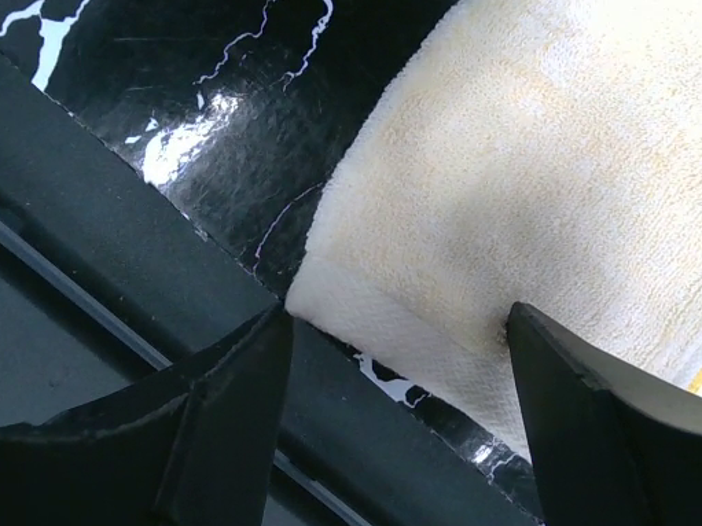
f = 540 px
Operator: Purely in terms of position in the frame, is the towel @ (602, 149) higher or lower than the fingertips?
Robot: higher
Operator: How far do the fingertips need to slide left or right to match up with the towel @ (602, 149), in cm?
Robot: 5.4 centimeters to the right
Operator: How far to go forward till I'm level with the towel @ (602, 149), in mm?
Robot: 30 millimeters
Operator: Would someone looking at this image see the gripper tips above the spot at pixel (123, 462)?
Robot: yes
